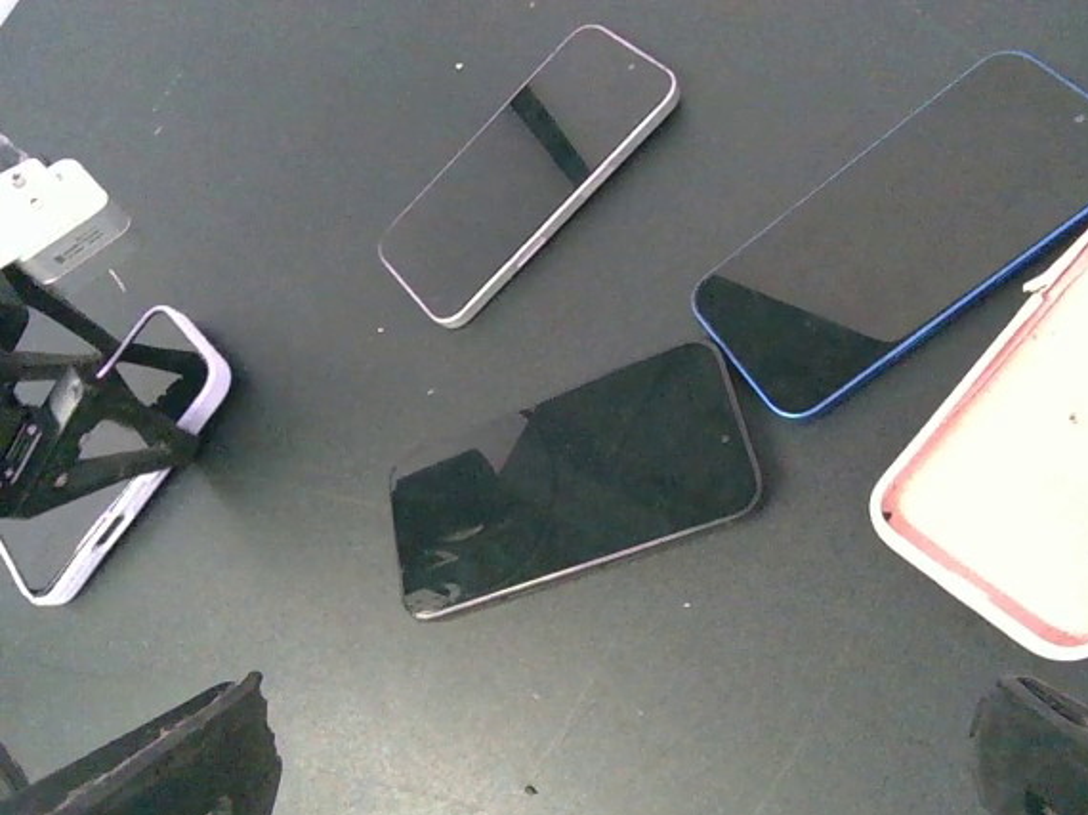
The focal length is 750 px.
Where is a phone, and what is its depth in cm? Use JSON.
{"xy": [600, 94], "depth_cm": 32.9}
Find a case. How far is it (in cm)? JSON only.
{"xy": [1054, 491], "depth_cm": 22.4}
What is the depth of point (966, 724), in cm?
21.7
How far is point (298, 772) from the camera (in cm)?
29.4
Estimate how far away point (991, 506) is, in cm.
22.8
